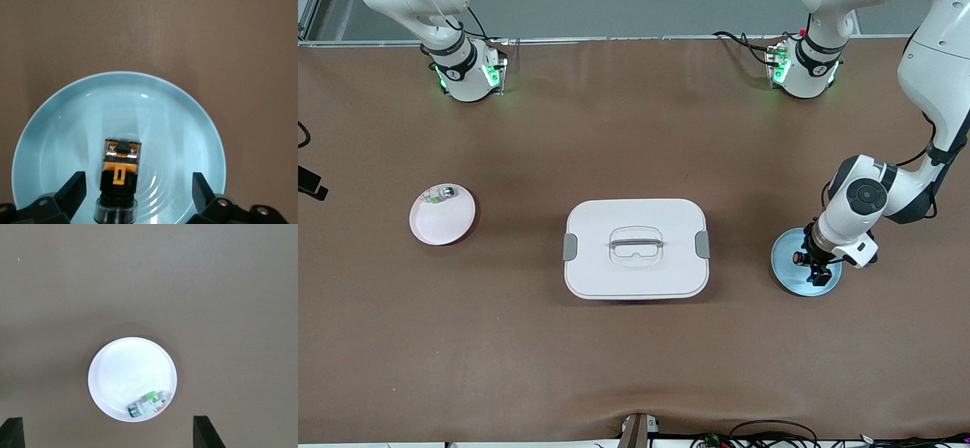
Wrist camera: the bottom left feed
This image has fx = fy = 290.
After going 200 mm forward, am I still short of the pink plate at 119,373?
Yes
